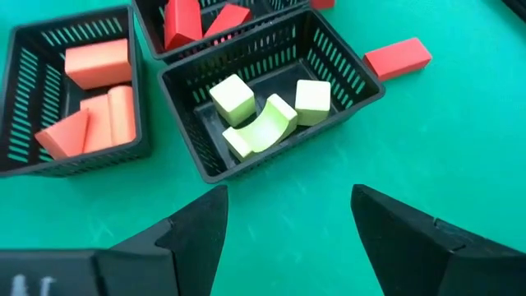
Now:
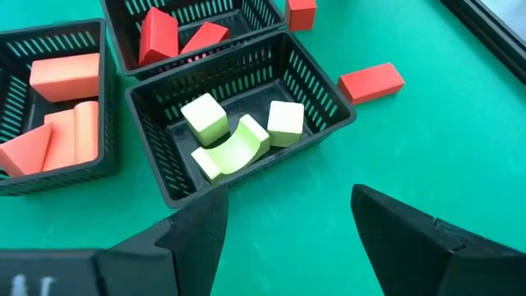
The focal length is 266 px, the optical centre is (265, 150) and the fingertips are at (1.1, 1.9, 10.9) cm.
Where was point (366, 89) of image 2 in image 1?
[392, 66]
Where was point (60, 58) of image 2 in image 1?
[91, 46]
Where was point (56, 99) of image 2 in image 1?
[89, 85]
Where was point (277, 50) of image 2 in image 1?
[301, 29]
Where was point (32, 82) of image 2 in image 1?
[67, 70]
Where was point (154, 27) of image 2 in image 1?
[179, 11]
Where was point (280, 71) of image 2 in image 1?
[304, 51]
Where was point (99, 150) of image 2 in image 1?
[137, 132]
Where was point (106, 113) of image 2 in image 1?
[139, 96]
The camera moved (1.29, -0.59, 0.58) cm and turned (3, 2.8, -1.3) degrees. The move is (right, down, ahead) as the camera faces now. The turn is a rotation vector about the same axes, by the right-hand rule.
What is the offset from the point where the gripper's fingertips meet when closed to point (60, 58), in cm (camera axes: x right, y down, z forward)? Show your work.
In image 1: (91, 46)
Lens distortion: small
With the camera's turn undone = (91, 46) rotated by (-3, -2.8, 1.3) degrees = (78, 54)
Parallax in x = 78 - 60 = 18 px
Pixels from centre = 78 - 265 = -187 px
Depth = (focal length · move right - pixels from centre · move ahead) / parallax = (266 · 1.29 - (-187) · 0.58) / 18 = (343.14 - (-108.46)) / 18 = 451.6 / 18 = 25.1 cm
Right of the camera ≈ -19.7 cm
Down from the camera ≈ -8.8 cm
From the fingertips = (right, down, depth) - fingertips = (-19.7, -8.8, 25.1) - (1.1, 1.9, 10.9) = (-20.8, -10.7, 14.2) cm
Would closing now pinch that exact spot? no
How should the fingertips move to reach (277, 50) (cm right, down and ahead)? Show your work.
In image 1: (301, 29)
Lens distortion: small
With the camera's turn undone = (301, 29) rotated by (-3, -2.8, 1.3) degrees = (290, 47)
Parallax in x = 290 - 277 = 13 px
Pixels from centre = 290 - 265 = 25 px
Depth = (focal length · move right - pixels from centre · move ahead) / parallax = (266 · 1.29 - 25 · 0.58) / 13 = (343.14 - 14.5) / 13 = 328.64 / 13 = 25.3 cm
Right of the camera = (x - centre x) · depth / focal length = (277 - 265) · 25.3 / 266 = 1.1 cm
Down from the camera = (y - centre y) · depth / focal length = (50 - 150) · 25.3 / 266 = -9.5 cm
From the fingertips = (right, down, depth) - fingertips = (1.1, -9.5, 25.3) - (1.1, 1.9, 10.9) = (0.0, -11.4, 14.4) cm
Would closing now pinch that exact spot? no
